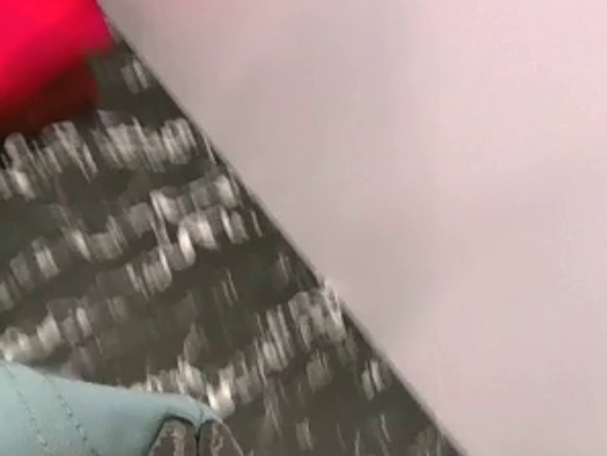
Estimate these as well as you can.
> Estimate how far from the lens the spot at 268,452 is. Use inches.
Roughly 27.0 inches from the viewpoint.
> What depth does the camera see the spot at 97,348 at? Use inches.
About 26.5 inches from the camera.
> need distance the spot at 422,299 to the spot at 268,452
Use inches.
Somewhere around 7.8 inches.
